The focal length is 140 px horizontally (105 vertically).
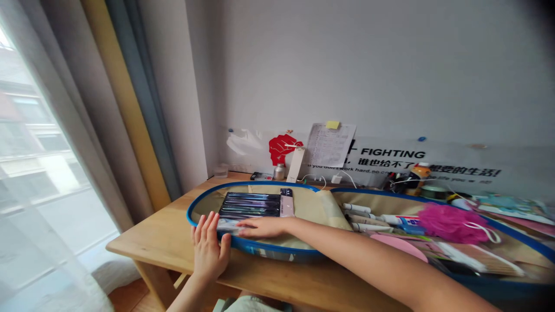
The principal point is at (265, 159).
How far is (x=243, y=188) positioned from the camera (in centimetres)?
57.2

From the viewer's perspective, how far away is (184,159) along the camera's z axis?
0.74 metres

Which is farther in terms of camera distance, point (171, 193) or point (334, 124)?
point (171, 193)

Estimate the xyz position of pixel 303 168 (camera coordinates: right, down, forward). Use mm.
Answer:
(233, 76, 832)

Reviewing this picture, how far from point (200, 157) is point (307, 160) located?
0.59 meters

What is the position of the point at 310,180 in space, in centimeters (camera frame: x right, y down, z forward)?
(26.4, 17.2, 80.5)

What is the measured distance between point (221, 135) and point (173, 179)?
0.43 m

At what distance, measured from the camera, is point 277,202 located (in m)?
0.50

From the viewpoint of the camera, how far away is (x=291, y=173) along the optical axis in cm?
78.0

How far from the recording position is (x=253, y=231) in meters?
0.31

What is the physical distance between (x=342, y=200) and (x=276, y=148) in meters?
0.46

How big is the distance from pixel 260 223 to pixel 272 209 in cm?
11.7

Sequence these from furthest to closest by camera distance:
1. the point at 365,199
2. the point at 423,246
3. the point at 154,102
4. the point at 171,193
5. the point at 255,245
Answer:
the point at 171,193 > the point at 154,102 > the point at 365,199 > the point at 423,246 > the point at 255,245

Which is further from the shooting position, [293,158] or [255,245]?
[293,158]

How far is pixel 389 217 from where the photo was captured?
47.6cm

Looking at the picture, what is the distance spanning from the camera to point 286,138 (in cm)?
76.3

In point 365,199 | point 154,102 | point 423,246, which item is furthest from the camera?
point 154,102

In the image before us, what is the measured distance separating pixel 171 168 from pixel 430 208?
3.544 ft

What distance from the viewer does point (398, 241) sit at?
13.37 inches

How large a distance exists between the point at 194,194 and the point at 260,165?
0.47m

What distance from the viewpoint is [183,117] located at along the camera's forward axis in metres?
0.64

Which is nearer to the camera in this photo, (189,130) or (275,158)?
(189,130)

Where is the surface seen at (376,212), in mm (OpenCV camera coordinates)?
(422, 271, 517)
